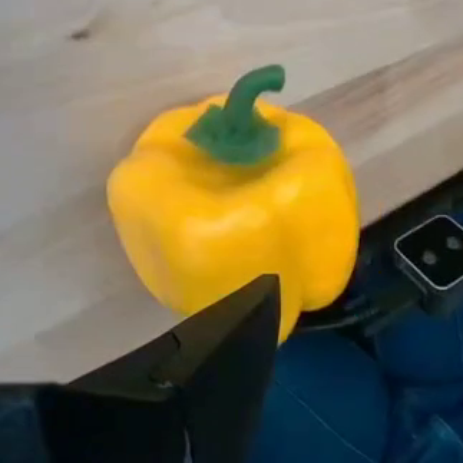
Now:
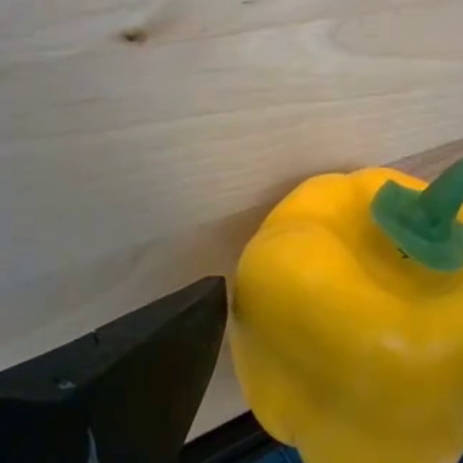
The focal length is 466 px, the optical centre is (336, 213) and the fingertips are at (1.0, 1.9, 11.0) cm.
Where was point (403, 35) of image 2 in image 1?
[282, 6]
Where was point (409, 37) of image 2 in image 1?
[287, 8]
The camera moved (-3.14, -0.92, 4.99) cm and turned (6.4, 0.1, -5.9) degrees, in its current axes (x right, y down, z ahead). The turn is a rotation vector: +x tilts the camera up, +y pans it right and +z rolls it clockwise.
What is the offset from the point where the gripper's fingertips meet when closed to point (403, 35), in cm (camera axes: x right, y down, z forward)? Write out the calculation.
Same point in image 1: (282, 6)
Lens distortion: small
Corrected for the turn = (282, 6) rotated by (-6.4, -0.1, 5.9) degrees = (302, 61)
Shift in x = 302 - 403 = -101 px
Pixels from centre = 302 - 336 = -34 px
Depth = (focal length * move right - pixels from centre * move ahead) / shift = (466 * (-3.14) - (-34) * 4.99) / (-101) = (-1463.24 - (-169.66)) / (-101) = -1293.58 / (-101) = 12.8 cm
Right of the camera = (x - centre x) * depth / focal length = (403 - 336) * 12.8 / 466 = 1.8 cm
Down from the camera = (y - centre y) * depth / focal length = (35 - 213) * 12.8 / 466 = -4.9 cm
Offset = (right, down, depth) - fingertips = (1.8, -4.9, 12.8) - (1.0, 1.9, 11.0) = (0.8, -6.8, 1.8) cm
Would closing now pinch that exact spot? no
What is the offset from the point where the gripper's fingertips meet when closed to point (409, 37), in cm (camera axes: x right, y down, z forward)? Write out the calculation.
Same point in image 1: (287, 8)
Lens distortion: small
Corrected for the turn = (287, 8) rotated by (-6.4, -0.1, 5.9) degrees = (306, 64)
Shift in x = 306 - 409 = -103 px
Pixels from centre = 306 - 336 = -30 px
Depth = (focal length * move right - pixels from centre * move ahead) / shift = (466 * (-3.14) - (-30) * 4.99) / (-103) = (-1463.24 - (-149.7)) / (-103) = -1313.54 / (-103) = 12.8 cm
Right of the camera = (x - centre x) * depth / focal length = (409 - 336) * 12.8 / 466 = 2.0 cm
Down from the camera = (y - centre y) * depth / focal length = (37 - 213) * 12.8 / 466 = -4.8 cm
Offset = (right, down, depth) - fingertips = (2.0, -4.8, 12.8) - (1.0, 1.9, 11.0) = (1.0, -6.7, 1.8) cm
Would closing now pinch that exact spot? no
